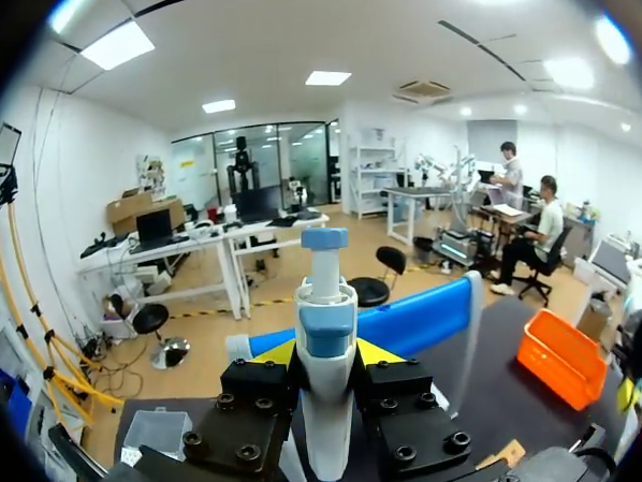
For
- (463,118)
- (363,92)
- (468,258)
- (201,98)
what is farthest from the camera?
(463,118)

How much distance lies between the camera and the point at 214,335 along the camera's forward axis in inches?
62.48

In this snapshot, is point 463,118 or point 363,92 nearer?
point 363,92

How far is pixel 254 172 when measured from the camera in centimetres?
284.0

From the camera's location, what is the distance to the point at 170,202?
2.740m

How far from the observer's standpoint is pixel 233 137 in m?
4.932

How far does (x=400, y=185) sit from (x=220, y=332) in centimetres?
457.1

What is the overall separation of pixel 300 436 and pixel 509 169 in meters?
3.068

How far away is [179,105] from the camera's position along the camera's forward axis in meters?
2.955

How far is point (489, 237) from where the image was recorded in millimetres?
2162

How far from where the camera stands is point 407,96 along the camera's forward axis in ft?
11.888

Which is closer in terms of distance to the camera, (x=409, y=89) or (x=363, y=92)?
(x=409, y=89)

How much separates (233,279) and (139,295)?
1268 millimetres

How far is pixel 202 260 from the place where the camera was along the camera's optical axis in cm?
308.7

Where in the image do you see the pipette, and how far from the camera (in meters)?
[324,310], 0.080 meters

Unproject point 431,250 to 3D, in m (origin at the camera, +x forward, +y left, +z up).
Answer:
(2.432, -1.274, -0.099)

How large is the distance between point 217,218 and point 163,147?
2207 millimetres

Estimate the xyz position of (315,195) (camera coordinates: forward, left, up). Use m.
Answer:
(5.933, 0.155, 1.187)
